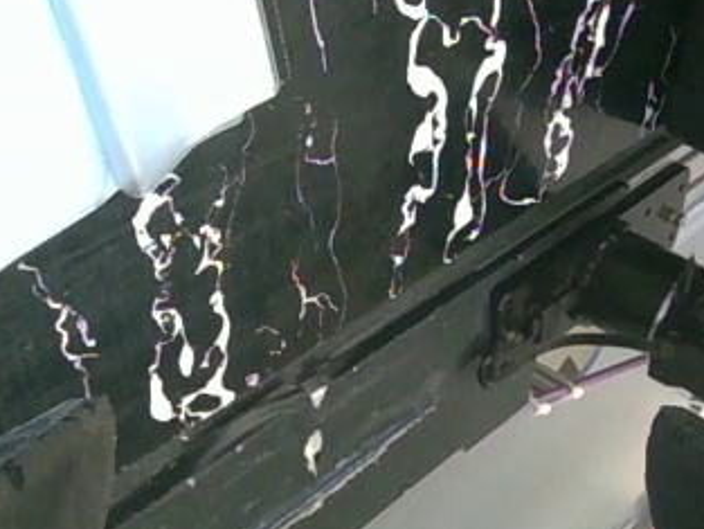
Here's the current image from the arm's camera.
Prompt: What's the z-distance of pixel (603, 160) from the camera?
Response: About 22.1 inches

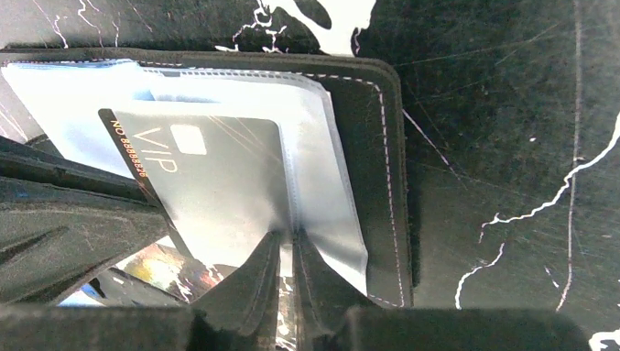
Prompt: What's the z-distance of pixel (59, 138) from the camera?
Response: About 6.1 inches

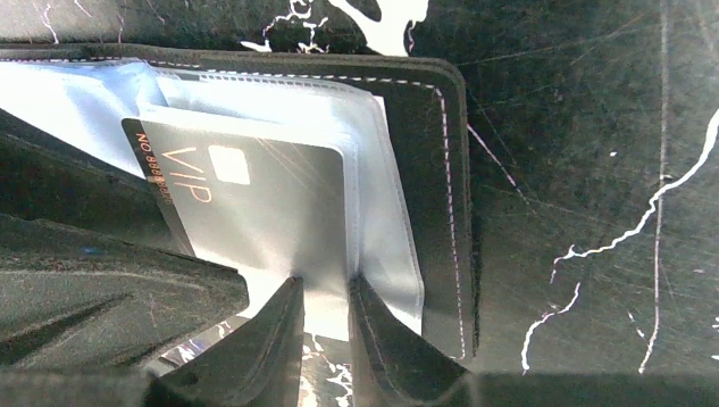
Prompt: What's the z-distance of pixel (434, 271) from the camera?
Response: About 5.0 inches

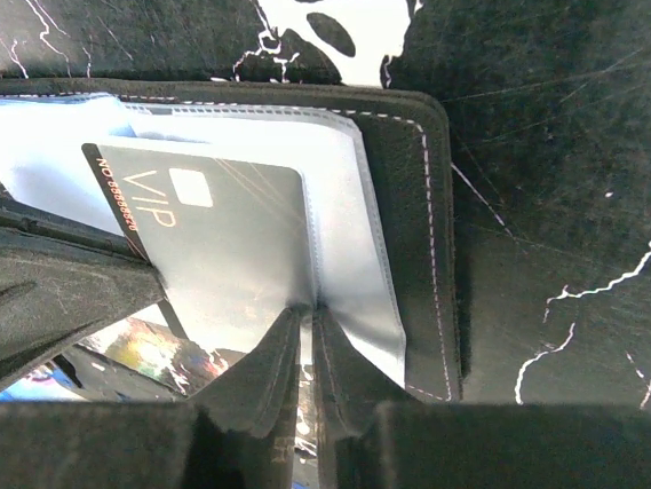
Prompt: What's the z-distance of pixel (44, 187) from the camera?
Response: About 5.9 inches

